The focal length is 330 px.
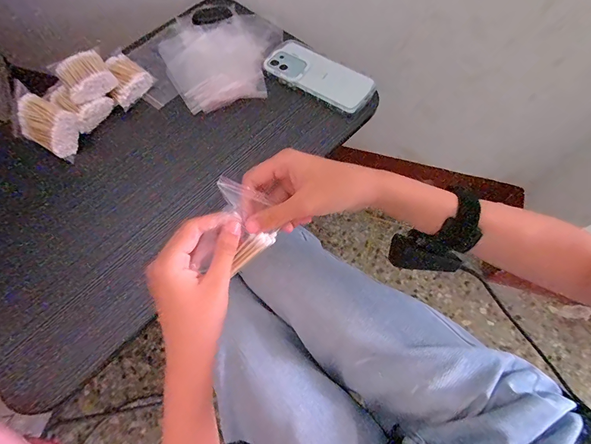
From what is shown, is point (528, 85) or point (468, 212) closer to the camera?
point (468, 212)

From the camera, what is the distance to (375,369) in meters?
0.376

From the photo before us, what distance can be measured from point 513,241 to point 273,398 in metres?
0.295

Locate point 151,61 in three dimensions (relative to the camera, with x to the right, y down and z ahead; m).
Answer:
(-0.224, -0.249, 0.516)

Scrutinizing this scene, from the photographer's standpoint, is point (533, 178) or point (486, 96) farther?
point (533, 178)

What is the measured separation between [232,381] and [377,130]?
64.2 cm

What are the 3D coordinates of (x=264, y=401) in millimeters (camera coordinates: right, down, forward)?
(-34, 195, 362)

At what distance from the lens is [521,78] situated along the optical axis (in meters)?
0.553

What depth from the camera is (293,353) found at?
39.2 centimetres

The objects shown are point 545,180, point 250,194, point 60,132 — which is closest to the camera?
point 250,194

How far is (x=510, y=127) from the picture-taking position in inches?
25.44

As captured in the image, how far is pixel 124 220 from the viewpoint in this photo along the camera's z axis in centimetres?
52.8

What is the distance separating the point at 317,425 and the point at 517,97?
2.013 feet

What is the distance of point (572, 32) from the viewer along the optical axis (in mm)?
473

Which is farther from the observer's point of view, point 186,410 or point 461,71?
point 461,71

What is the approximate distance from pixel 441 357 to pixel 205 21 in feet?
1.916

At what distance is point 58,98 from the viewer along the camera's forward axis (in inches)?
18.20

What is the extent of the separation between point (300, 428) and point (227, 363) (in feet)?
0.339

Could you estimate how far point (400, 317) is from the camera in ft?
1.258

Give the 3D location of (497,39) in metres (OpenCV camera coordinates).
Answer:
(0.325, -0.294, 0.534)

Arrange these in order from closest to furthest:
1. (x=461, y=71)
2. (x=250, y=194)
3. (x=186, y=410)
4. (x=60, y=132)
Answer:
(x=186, y=410) < (x=250, y=194) < (x=60, y=132) < (x=461, y=71)

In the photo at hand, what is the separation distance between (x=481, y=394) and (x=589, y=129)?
500mm

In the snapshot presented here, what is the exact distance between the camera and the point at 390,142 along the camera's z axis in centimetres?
80.8
